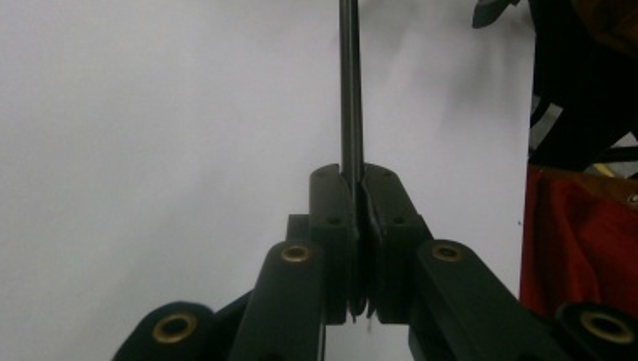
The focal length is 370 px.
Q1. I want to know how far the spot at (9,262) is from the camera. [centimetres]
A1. 12.7 centimetres

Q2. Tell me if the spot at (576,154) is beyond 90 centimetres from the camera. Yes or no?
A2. no

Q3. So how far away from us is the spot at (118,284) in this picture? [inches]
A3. 5.2 inches

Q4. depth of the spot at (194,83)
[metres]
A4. 0.198 metres

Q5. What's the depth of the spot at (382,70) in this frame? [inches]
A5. 10.0 inches

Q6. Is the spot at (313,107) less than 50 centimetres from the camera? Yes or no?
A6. yes

